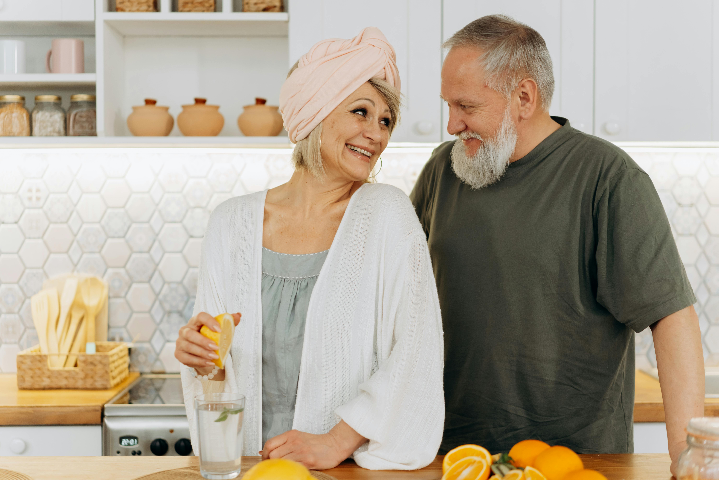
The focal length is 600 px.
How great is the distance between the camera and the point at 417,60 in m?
1.92

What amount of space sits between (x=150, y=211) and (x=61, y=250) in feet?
1.23

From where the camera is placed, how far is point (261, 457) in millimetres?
993

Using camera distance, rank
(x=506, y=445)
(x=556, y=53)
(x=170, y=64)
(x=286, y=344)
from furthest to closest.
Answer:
(x=170, y=64)
(x=556, y=53)
(x=506, y=445)
(x=286, y=344)

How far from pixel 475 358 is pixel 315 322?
0.49m

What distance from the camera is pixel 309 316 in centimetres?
109

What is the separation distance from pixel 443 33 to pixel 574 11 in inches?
16.6

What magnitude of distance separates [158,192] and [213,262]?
1.26 m

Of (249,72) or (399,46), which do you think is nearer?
(399,46)

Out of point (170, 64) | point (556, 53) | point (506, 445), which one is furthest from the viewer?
point (170, 64)

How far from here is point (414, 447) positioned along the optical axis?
98 centimetres

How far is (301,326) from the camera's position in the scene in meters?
1.14

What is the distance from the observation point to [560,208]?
1.33 m

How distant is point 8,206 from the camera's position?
230 centimetres

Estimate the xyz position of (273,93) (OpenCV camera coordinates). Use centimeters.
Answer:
(-32, -55, 225)

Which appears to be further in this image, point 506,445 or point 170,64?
point 170,64

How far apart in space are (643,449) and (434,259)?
979mm

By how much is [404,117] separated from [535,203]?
0.70 m

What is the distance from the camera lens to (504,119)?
1382 mm

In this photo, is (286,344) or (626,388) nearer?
(286,344)

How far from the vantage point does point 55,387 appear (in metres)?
1.98

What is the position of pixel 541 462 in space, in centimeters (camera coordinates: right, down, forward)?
(24, 29, 79)

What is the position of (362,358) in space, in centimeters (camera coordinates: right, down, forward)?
(1, 22, 109)
